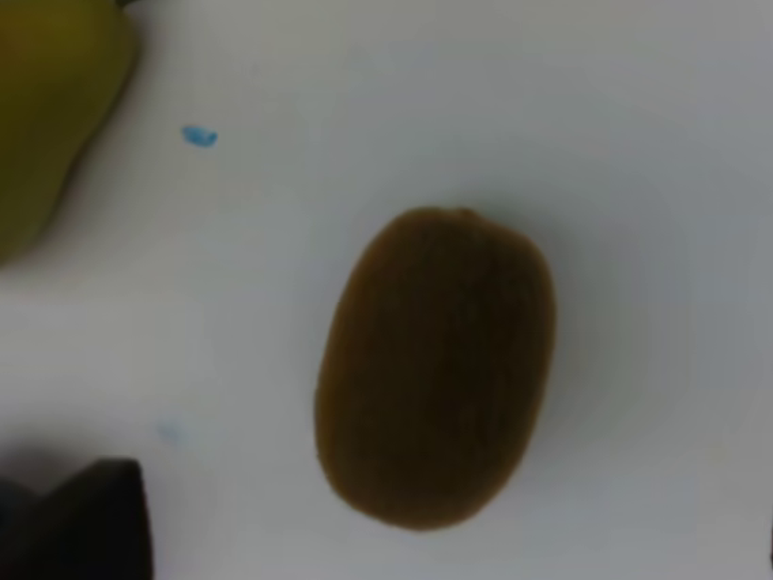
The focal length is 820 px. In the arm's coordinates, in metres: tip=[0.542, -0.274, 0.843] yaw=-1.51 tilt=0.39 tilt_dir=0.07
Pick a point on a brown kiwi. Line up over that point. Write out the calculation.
Brown kiwi: pixel (437, 358)
Going straight down, the gripper lands at: (453, 418)
Error right in the picture ≈ -0.004 m
Error up in the picture ≈ 0.014 m
Picture right, in the arm's axes = (cos(yaw), sin(yaw)) = (cos(-1.51), sin(-1.51)) = (0.061, -0.998)
Picture up, in the arm's axes = (-sin(yaw), cos(yaw)) = (0.998, 0.061)
Move = error right * picture right + error up * picture up = -0.004 * (0.061, -0.998) + 0.014 * (0.998, 0.061) = (0.014, 0.005) m
Goal = tip + move = (0.542, -0.274) + (0.014, 0.005) = (0.556, -0.269) m
Distance to move = sqrt(0.014^2 + 0.005^2) = 0.015 m
Lined up before the move (within 0.02 m)? 0.015 < 0.02, so yes
